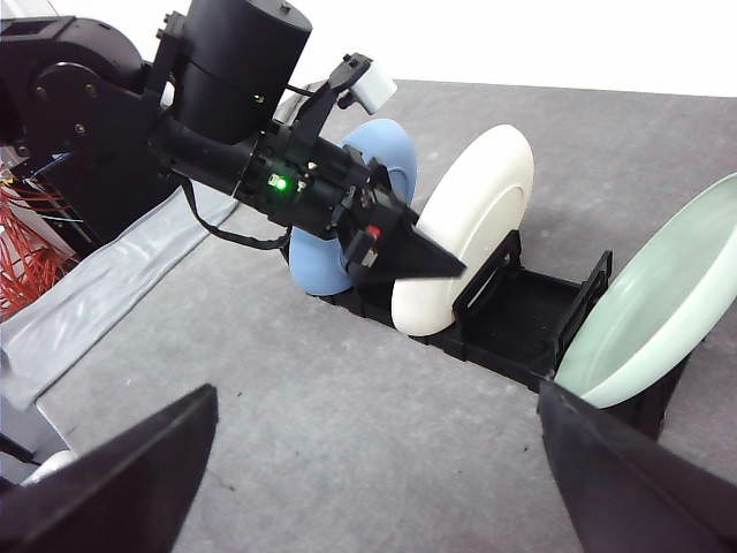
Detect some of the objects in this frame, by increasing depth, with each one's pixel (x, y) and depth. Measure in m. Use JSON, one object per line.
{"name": "white plate", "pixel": [484, 196], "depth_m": 0.389}
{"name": "white plate", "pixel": [678, 286], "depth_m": 0.406}
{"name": "black dish rack", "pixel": [517, 323], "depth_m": 0.501}

